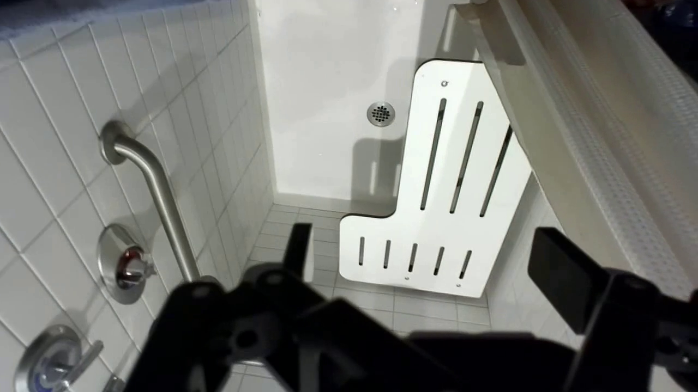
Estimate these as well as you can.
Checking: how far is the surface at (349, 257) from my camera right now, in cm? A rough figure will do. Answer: 147 cm.
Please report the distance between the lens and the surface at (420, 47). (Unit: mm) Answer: 1424 mm.
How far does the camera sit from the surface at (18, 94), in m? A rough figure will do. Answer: 0.55 m.
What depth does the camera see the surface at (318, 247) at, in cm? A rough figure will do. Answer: 172 cm.
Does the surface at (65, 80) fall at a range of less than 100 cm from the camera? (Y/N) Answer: Y.
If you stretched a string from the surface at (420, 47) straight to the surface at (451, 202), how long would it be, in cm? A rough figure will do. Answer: 59 cm.
